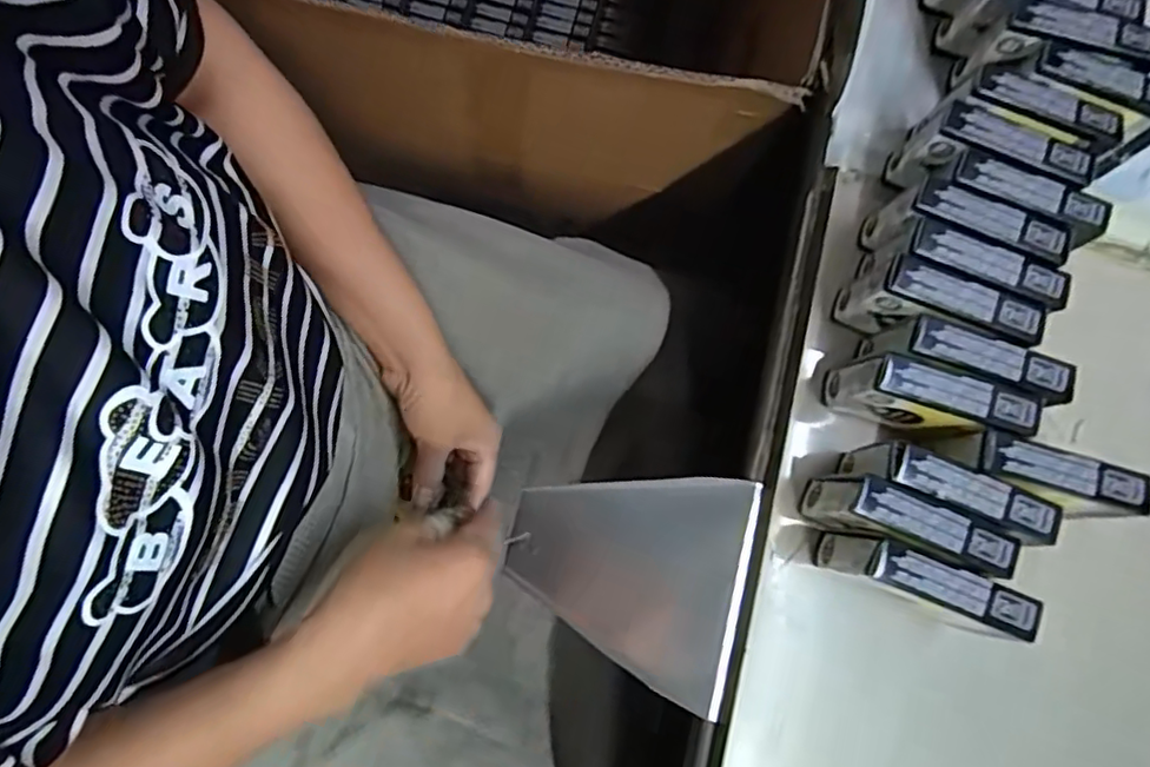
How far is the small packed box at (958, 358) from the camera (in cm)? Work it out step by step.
Opposite edges: (878, 332), (1075, 386)
Physical size ~ 9.9 cm
Size in pixels = sqrt((1075 - 878)**2 + (386 - 332)**2) = 204 px
Focal length ~ 700 px
Distance from the camera = focal length * physical size / size in pixels = 700 * 9.9 / 204 = 34.0 cm
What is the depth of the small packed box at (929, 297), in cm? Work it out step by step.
Opposite edges: (840, 295), (1047, 315)
Physical size ~ 10.2 cm
Size in pixels = sqrt((1047 - 840)**2 + (315 - 295)**2) = 208 px
Distance from the camera = focal length * physical size / size in pixels = 700 * 10.2 / 208 = 34.3 cm
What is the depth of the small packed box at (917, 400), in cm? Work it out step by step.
Opposite edges: (828, 371), (1033, 435)
Physical size ~ 10.3 cm
Size in pixels = sqrt((1033 - 828)**2 + (435 - 371)**2) = 215 px
Distance from the camera = focal length * physical size / size in pixels = 700 * 10.3 / 215 = 33.5 cm
